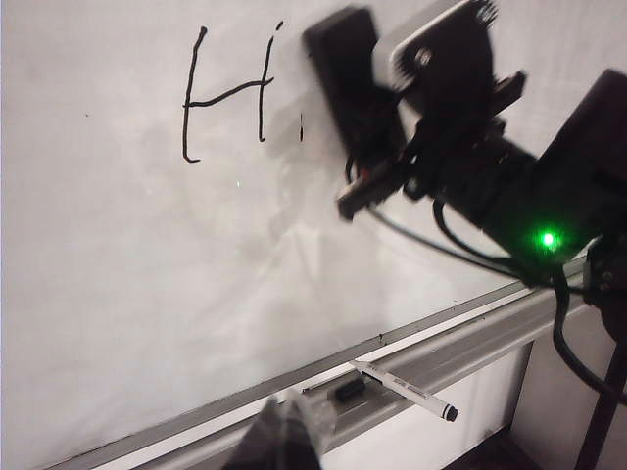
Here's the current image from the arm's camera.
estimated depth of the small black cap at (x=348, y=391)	486 mm
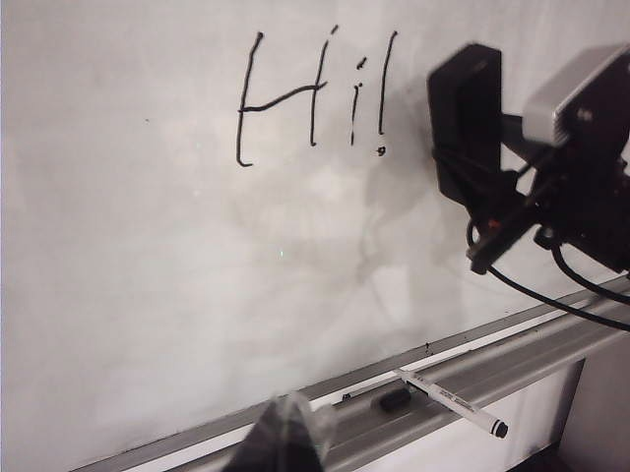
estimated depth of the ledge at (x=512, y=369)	521 mm
